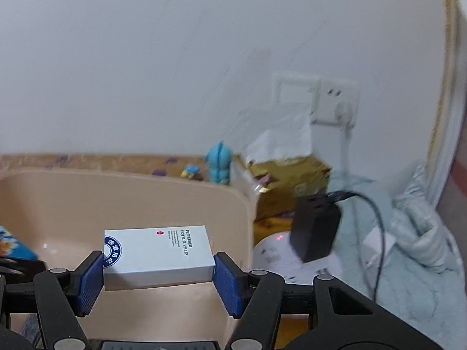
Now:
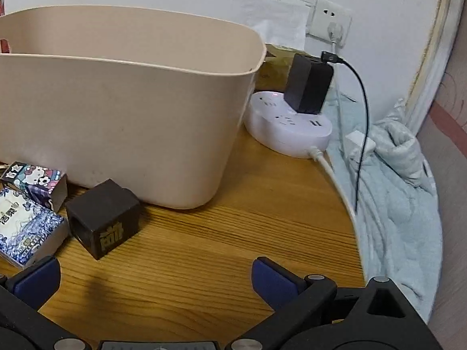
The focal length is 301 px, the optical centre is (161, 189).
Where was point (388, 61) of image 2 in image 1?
[402, 129]
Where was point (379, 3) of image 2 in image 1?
[386, 66]
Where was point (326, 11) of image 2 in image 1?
[331, 91]
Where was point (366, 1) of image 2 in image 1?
[372, 68]
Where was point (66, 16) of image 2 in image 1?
[45, 180]
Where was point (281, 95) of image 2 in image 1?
[287, 236]
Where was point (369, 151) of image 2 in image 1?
[389, 251]
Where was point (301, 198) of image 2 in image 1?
out of view
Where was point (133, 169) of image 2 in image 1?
out of view
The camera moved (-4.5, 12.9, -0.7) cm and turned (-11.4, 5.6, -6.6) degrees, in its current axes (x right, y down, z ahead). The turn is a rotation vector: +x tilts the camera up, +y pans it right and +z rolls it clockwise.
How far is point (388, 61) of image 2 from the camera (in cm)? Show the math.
Match in image 1: (402, 129)
Lens distortion: too large to triangulate
Estimated depth ≈ 49.8 cm
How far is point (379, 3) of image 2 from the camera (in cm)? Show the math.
Match in image 1: (386, 66)
Lens distortion: too large to triangulate
Estimated depth ≈ 42.0 cm
